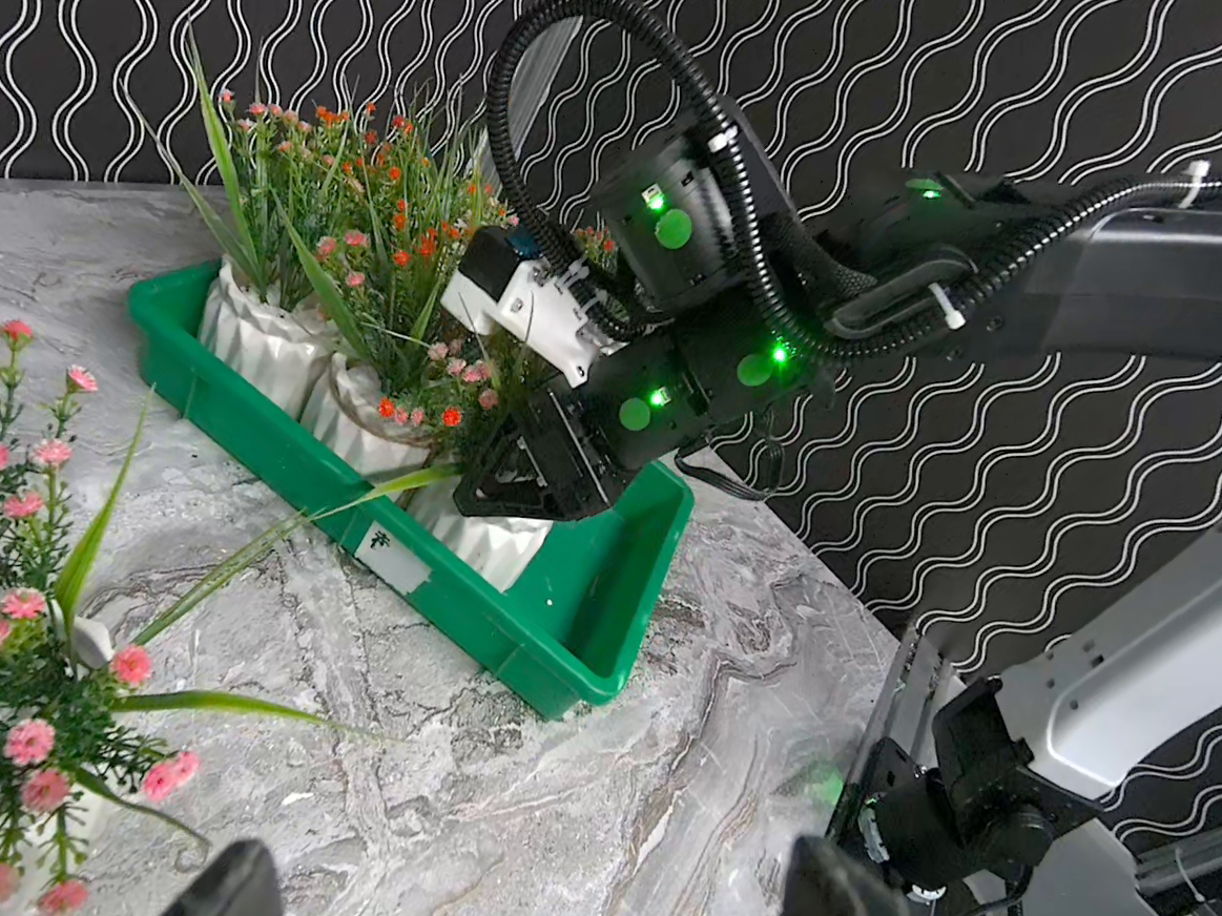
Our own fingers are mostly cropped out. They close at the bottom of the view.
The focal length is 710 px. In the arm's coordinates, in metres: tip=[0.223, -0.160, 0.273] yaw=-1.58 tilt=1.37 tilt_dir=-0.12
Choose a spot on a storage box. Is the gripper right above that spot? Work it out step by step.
Storage box: pixel (524, 629)
Where the gripper would land: below the picture
Gap right in the picture: about 0.099 m
Gap up in the picture: about 0.221 m
Picture right, in the arm's axes = (cos(yaw), sin(yaw)) = (cos(-1.58), sin(-1.58)) = (-0.009, -1.000)
Picture up, in the arm's axes = (-sin(yaw), cos(yaw)) = (1.000, -0.009)
Move = gap right * picture right + gap up * picture up = 0.099 * (-0.009, -1.000) + 0.221 * (1.000, -0.009) = (0.220, -0.101) m
Target = tip + move = (0.223, -0.160) + (0.220, -0.101) = (0.443, -0.261) m
Distance to move = sqrt(0.220^2 + (-0.101)^2) = 0.242 m
Lined up (within 0.02 m)? 0.242 >= 0.02, so no
